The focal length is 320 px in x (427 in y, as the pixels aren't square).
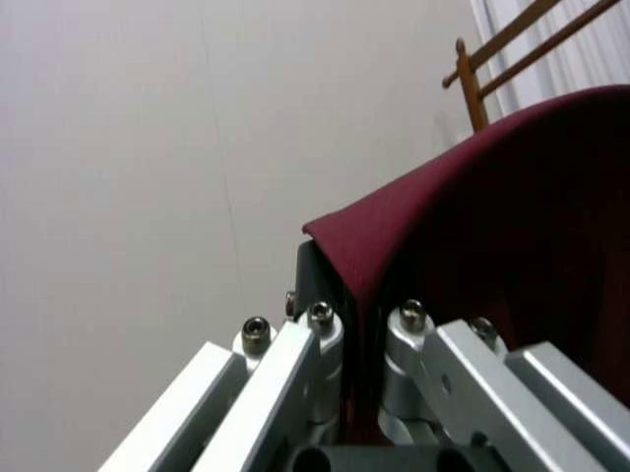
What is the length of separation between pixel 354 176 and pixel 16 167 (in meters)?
0.706

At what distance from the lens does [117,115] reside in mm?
635

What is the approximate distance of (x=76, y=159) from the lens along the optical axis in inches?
23.20

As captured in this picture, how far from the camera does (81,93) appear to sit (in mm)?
616

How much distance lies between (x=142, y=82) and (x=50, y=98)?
0.162 meters

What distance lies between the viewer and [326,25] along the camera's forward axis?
3.041ft

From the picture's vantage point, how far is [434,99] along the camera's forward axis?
1066 millimetres

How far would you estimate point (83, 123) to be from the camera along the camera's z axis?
0.606 m

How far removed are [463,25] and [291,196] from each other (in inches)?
35.78

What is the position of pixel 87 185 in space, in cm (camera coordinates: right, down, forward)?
(-42.0, -7.5, 58.9)

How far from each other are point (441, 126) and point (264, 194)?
66.5 centimetres

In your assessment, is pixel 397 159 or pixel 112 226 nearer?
pixel 112 226

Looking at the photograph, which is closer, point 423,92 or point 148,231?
point 148,231

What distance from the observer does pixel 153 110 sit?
667 mm

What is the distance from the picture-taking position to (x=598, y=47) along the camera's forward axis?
1.024m

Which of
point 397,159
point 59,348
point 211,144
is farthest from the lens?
point 397,159

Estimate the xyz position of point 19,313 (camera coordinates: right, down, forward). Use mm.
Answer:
(-478, 91, 515)

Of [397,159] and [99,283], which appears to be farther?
[397,159]

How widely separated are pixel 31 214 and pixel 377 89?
0.860 metres

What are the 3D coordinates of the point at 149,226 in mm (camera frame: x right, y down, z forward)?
(-319, -18, 621)

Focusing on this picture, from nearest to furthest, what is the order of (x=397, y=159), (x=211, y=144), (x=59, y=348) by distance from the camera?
(x=59, y=348) < (x=211, y=144) < (x=397, y=159)

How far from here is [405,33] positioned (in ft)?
3.508

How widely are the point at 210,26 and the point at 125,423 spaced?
2.201ft
